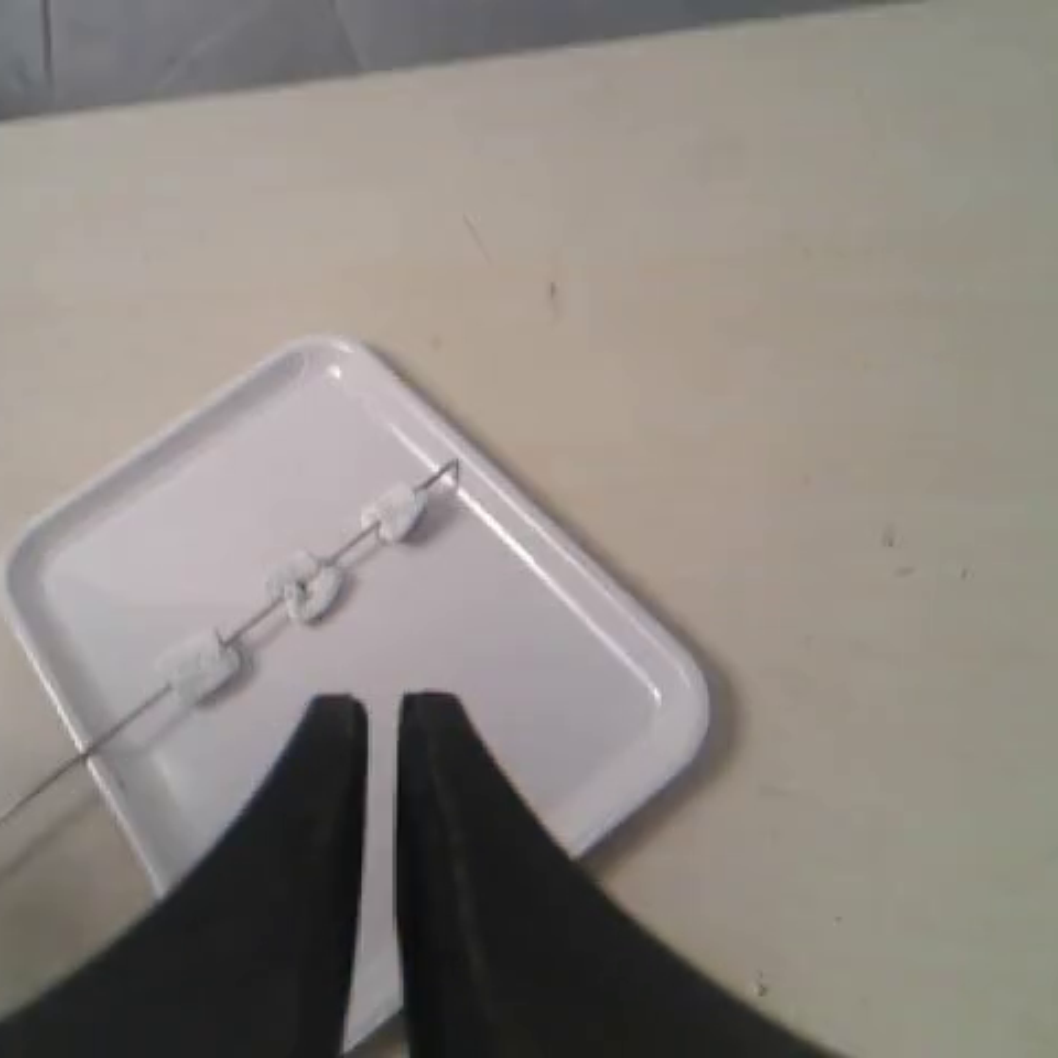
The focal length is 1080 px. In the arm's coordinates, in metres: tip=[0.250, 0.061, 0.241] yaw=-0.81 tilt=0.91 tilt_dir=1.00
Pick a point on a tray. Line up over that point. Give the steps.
Tray: pixel (492, 611)
Spot straight below the gripper: (611, 991)
Gap right in the picture ≈ -0.032 m
Gap up in the picture ≈ 0.131 m
Picture right, in the arm's axes = (cos(yaw), sin(yaw)) = (cos(-0.81), sin(-0.81)) = (0.689, -0.724)
Picture up, in the arm's axes = (-sin(yaw), cos(yaw)) = (0.724, 0.689)
Move = gap right × picture right + gap up × picture up = -0.032 × (0.689, -0.724) + 0.131 × (0.724, 0.689) = (0.073, 0.113) m
Goal = tip + move = (0.250, 0.061) + (0.073, 0.113) = (0.323, 0.174) m
Length of the move = √(0.073² + 0.113²) = 0.135 m
Lined up before the move (within 0.02 m)? 0.135 ≥ 0.02, so no
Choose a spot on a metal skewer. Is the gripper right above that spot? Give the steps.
Metal skewer: pixel (115, 728)
Spot straight below the gripper: (611, 991)
Gap right in the picture ≈ -0.181 m
Gap up in the picture ≈ 0.095 m
Picture right, in the arm's axes = (cos(yaw), sin(yaw)) = (cos(-0.81), sin(-0.81)) = (0.689, -0.724)
Picture up, in the arm's axes = (-sin(yaw), cos(yaw)) = (0.724, 0.689)
Move = gap right × picture right + gap up × picture up = -0.181 × (0.689, -0.724) + 0.095 × (0.724, 0.689) = (-0.056, 0.196) m
Goal = tip + move = (0.250, 0.061) + (-0.056, 0.196) = (0.194, 0.257) m
Length of the move = √((-0.056)² + 0.196²) = 0.204 m
Lined up (within 0.02 m)? 0.204 ≥ 0.02, so no
